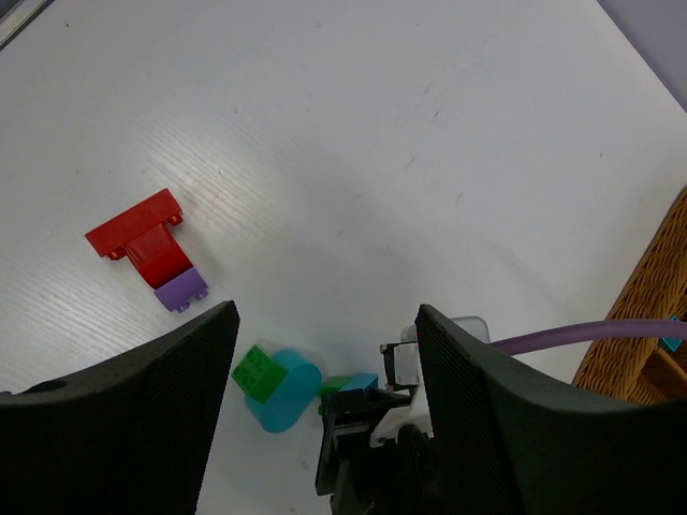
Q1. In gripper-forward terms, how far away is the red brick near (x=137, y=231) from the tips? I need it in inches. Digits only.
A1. 4.8

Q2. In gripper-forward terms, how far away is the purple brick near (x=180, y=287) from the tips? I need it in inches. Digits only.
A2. 3.5

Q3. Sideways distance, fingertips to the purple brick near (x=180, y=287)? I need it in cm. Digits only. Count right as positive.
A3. -10.7

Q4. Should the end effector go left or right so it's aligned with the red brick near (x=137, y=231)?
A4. left

